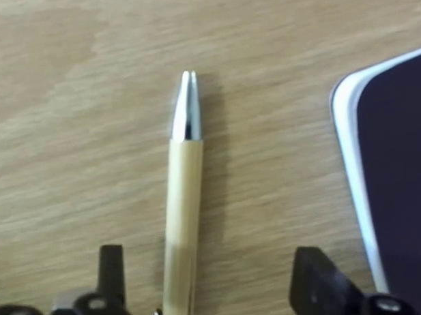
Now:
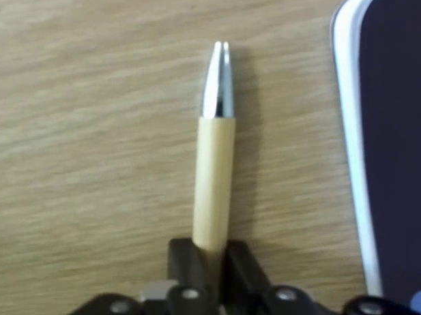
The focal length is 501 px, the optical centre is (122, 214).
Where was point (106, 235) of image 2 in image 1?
[151, 292]
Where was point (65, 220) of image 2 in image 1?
hidden
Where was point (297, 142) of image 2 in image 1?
[321, 199]
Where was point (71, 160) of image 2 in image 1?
[117, 227]
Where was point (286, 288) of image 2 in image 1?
on the gripper
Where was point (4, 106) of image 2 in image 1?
[55, 183]
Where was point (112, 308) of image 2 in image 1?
on the gripper
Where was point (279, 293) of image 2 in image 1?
on the gripper
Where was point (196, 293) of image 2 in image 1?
on the gripper
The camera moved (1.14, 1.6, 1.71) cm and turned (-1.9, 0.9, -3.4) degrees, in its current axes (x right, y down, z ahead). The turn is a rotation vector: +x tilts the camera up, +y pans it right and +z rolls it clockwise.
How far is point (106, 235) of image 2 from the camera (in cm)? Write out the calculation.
Same point in image 1: (151, 292)
Lens distortion: small
With the camera's turn undone = (151, 292) rotated by (1.9, -0.9, 3.4) degrees = (139, 276)
Disparity in y = 276 - 235 = 41 px
Pixels from centre = 276 - 214 = 62 px
Depth = (focal length · move down - pixels from centre · move ahead) / disparity = (501 · 1.6 - 62 · 1.71) / 41 = (801.6 - 106.02) / 41 = 695.58 / 41 = 17.0 cm
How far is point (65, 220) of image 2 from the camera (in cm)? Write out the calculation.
Same point in image 1: hidden, so can't triangulate
Depth by eye ≈ 16.7 cm
